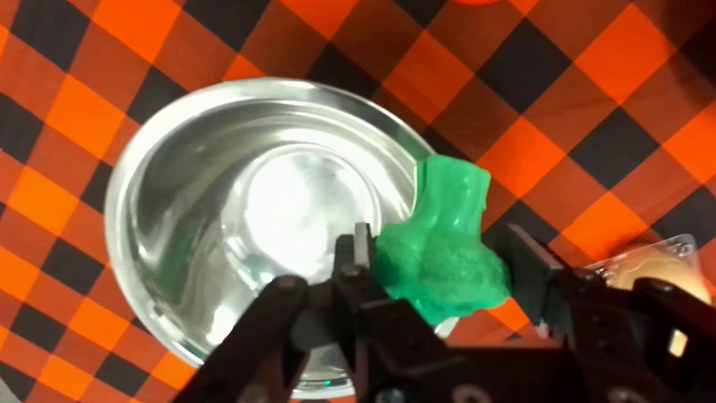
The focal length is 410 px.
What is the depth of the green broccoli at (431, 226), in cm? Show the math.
Physical size ≈ 5.8 cm
Edges: (419, 161), (449, 318)
Size in the image = sqrt((449 - 419)^2 + (318 - 161)^2) = 160 px
Distance from the camera = focal length * physical size / size in the image = 410 * 5.8 / 160 = 14.9 cm
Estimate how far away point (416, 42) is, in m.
0.24
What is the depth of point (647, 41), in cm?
23.0
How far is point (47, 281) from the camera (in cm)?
32.6
